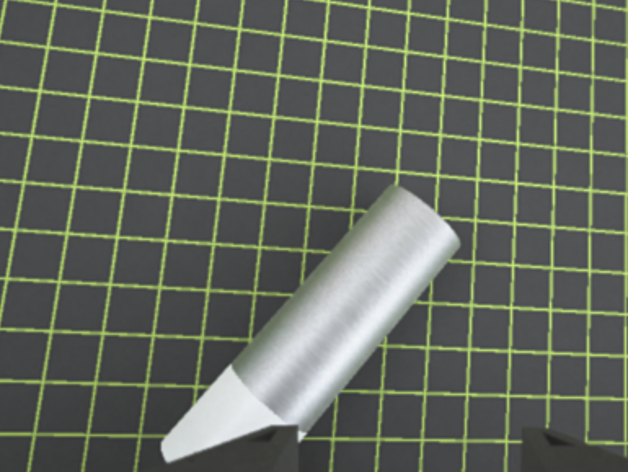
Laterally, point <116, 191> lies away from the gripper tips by 6.6 centimetres to the left.
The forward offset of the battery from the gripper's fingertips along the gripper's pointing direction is 3.1 centimetres.
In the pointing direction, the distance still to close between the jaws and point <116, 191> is 4.9 centimetres.
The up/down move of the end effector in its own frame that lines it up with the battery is 0.9 centimetres up.
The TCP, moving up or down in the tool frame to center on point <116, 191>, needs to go 3.2 centimetres up.
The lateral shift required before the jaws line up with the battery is 1.7 centimetres to the left.
